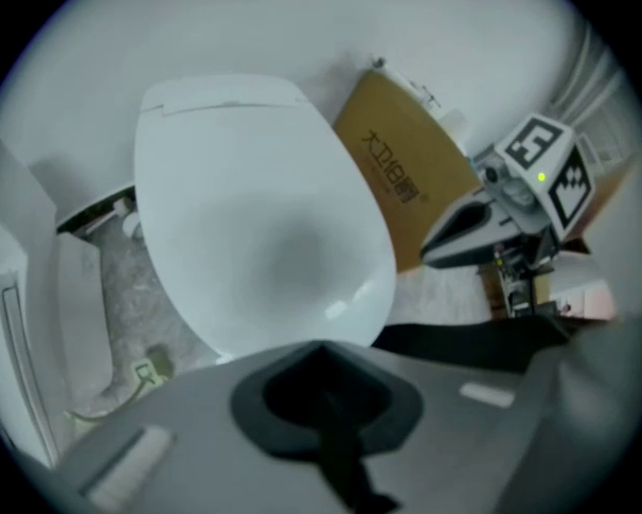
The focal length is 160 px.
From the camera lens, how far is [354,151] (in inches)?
25.52

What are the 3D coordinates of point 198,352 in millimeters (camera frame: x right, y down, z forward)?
(-436, 338, 430)

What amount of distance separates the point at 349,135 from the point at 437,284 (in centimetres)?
130.6

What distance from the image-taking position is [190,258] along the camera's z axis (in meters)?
0.13

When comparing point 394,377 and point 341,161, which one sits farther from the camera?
point 341,161

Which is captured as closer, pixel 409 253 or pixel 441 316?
pixel 409 253

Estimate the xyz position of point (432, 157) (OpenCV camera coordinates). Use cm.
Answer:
(36.7, -33.0, 41.7)

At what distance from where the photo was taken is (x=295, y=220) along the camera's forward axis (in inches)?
8.22

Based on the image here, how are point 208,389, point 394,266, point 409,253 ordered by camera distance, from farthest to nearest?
point 409,253 > point 394,266 > point 208,389

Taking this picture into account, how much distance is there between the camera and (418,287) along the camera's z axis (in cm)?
105.6

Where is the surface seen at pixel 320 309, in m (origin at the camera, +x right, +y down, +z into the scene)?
(-0.001, 0.065, 0.189)

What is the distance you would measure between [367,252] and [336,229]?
6.5 centimetres

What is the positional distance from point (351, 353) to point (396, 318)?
3.161 ft

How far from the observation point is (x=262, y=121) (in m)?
0.24

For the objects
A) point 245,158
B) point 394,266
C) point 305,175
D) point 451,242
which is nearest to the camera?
point 451,242

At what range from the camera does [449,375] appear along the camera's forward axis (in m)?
0.04

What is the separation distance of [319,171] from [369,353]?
10.87 inches

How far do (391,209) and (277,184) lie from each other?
539mm

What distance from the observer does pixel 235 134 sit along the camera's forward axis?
207mm

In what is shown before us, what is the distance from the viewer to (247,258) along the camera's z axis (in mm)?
165

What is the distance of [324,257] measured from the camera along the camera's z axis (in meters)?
0.21

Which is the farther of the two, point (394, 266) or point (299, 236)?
point (394, 266)

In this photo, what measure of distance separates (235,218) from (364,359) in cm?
18.5
